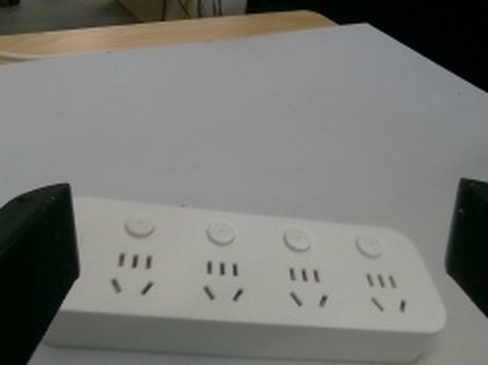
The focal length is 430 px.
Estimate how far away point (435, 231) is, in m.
0.303
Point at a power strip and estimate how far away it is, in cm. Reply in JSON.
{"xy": [206, 283], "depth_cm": 20.0}
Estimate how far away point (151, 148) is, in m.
0.314
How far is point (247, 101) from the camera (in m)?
0.389
